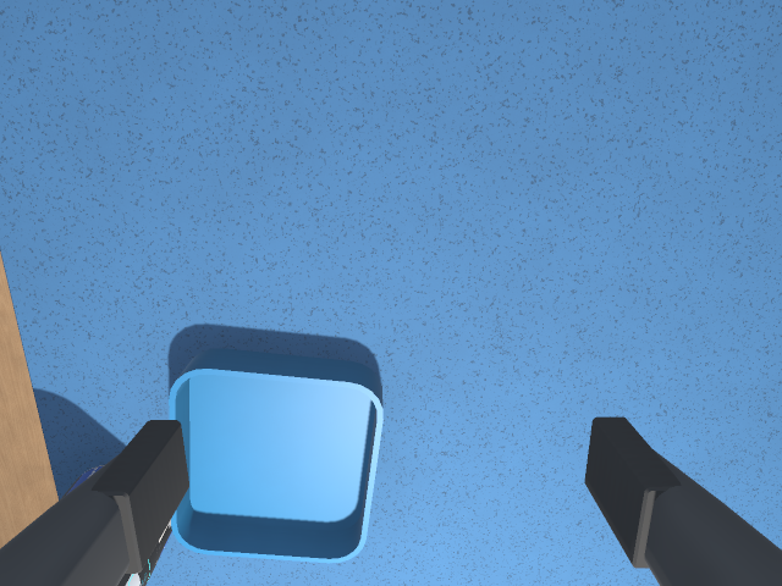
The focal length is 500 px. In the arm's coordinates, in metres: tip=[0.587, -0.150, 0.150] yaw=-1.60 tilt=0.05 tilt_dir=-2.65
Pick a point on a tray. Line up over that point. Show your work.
Tray: at (276, 454)
Going straight down, the gripper lands at: (379, 257)
Offset right in the picture ≈ -0.072 m
Offset up in the picture ≈ -0.137 m
Picture right, in the arm's axes = (cos(yaw), sin(yaw)) = (cos(-1.60), sin(-1.60)) = (-0.029, -1.000)
Picture up, in the arm's axes = (-sin(yaw), cos(yaw)) = (1.000, -0.029)
Move = offset right * picture right + offset up * picture up = -0.072 * (-0.029, -1.000) + (-0.137) * (1.000, -0.029) = (-0.135, 0.076) m
New position = tip + move = (0.587, -0.150) + (-0.135, 0.076) = (0.452, -0.074) m
Distance to move = sqrt((-0.135)^2 + 0.076^2) = 0.155 m
Lined up before moving (within 0.02 m)? 0.155 >= 0.02, so no
